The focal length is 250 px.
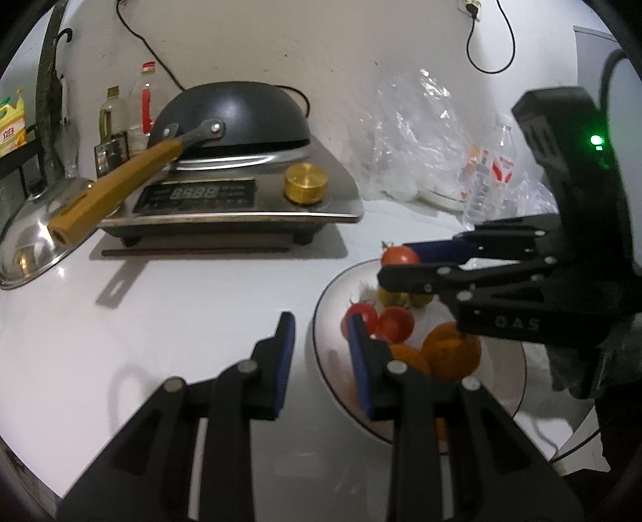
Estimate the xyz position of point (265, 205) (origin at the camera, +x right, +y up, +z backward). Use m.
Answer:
(-0.048, 0.048, -0.213)

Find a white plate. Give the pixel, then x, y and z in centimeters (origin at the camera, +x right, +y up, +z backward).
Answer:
[331,386], at (0.7, -6.7, -11.9)

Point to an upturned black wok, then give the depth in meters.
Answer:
(233, 117), 0.276 meters

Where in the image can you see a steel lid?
(32, 233)

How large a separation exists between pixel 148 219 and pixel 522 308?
0.272 meters

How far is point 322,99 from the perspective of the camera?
52.0 centimetres

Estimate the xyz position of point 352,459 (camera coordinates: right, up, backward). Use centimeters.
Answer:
(2.0, -11.9, -10.9)

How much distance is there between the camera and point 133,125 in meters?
0.367

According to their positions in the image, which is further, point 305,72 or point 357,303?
point 305,72

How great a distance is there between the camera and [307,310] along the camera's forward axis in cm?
20.7

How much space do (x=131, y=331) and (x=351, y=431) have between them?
0.615 ft

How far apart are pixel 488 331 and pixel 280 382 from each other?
8.3 centimetres

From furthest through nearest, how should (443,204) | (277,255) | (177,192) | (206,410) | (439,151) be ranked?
(443,204) > (439,151) > (277,255) > (177,192) > (206,410)

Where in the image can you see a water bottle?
(502,161)

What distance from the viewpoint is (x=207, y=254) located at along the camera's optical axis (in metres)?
0.253

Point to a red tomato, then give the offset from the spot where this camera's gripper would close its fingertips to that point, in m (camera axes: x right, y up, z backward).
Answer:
[397,254], offset (0.054, 0.038, -0.030)

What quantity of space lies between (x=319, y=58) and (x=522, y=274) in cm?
62.2

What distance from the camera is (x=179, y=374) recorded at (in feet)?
0.457

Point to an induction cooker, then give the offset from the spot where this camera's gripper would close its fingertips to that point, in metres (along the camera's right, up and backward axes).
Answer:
(241, 201), offset (-0.070, 0.088, -0.081)

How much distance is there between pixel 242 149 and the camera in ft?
0.921

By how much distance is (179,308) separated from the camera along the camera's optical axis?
18.7 cm

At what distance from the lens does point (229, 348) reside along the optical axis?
16.6 cm

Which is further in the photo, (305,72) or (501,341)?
(305,72)
